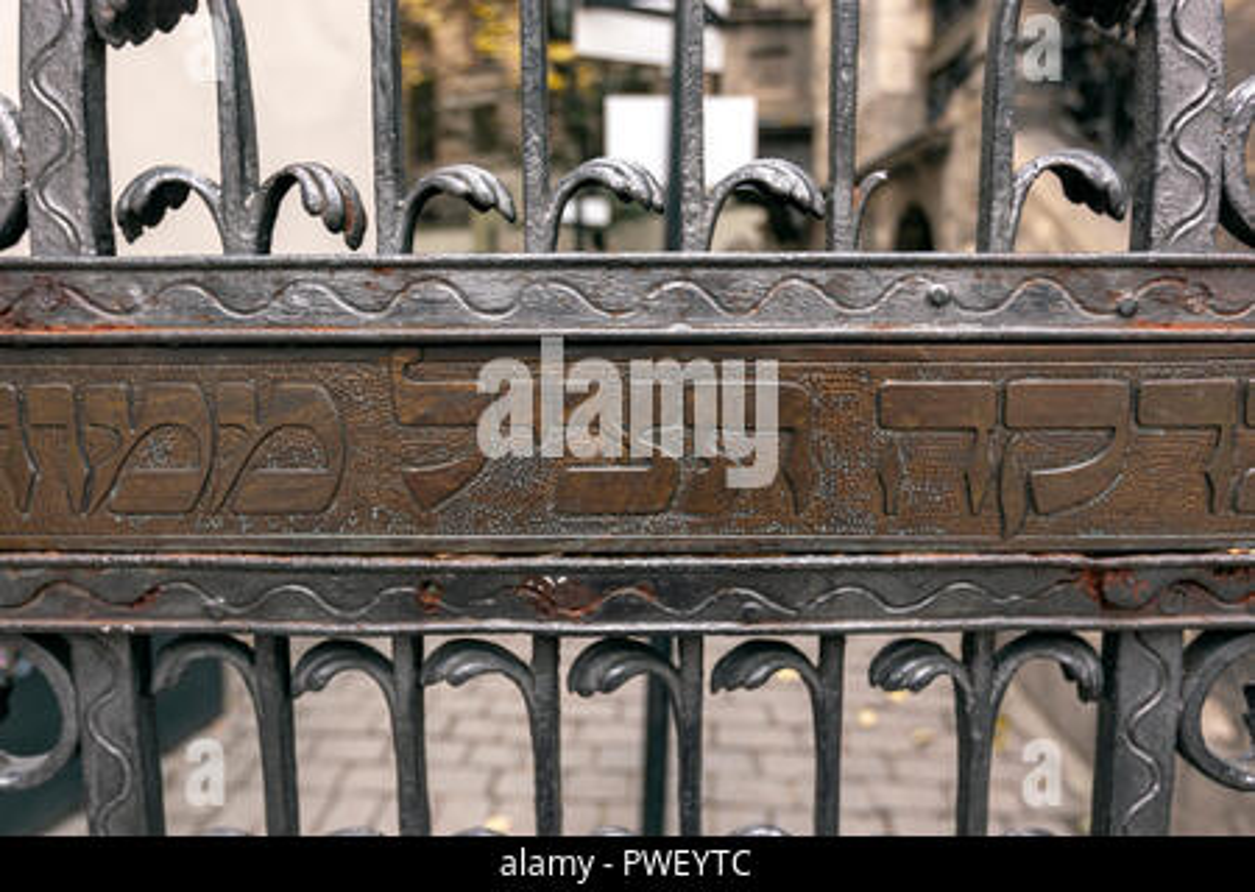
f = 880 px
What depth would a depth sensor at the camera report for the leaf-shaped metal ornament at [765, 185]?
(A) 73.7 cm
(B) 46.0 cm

B

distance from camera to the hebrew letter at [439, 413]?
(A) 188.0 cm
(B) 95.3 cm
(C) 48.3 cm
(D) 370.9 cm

C

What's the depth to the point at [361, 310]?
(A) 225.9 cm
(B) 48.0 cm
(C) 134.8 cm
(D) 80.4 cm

B

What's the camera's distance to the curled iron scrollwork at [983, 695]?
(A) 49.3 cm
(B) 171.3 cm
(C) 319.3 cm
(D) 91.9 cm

A

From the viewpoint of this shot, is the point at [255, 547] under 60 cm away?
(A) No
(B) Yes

B

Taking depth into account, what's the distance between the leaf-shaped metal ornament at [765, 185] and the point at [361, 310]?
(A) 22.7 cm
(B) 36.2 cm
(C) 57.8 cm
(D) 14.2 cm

A

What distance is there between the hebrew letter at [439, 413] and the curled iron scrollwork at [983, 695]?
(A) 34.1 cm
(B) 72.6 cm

A

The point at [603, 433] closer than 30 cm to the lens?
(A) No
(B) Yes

A

